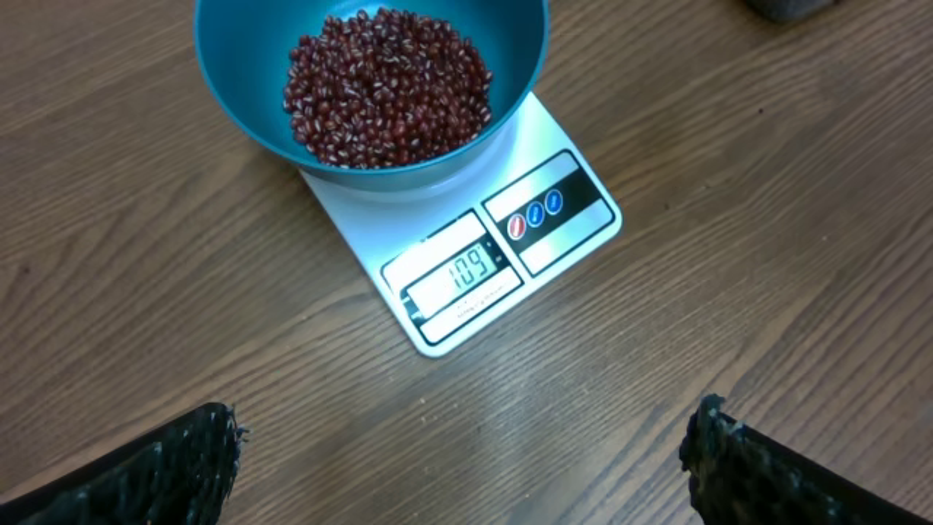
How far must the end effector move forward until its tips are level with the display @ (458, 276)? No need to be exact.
18 centimeters forward.
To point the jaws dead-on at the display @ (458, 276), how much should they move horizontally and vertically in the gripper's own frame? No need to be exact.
1 centimeter left / 6 centimeters down.
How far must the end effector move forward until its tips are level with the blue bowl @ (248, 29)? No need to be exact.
21 centimeters forward.
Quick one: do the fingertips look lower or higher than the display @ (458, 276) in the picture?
In the picture, the fingertips appear lower than the display @ (458, 276).
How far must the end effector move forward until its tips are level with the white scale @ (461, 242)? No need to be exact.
19 centimeters forward.
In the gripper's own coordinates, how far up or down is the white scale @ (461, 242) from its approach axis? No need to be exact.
4 centimeters down.
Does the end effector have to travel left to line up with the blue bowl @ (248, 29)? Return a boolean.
true
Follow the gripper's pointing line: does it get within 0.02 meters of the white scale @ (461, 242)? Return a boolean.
false
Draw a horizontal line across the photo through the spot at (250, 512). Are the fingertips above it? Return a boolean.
True.
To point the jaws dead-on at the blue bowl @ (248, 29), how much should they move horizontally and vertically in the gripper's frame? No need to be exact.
12 centimeters left / 7 centimeters up.
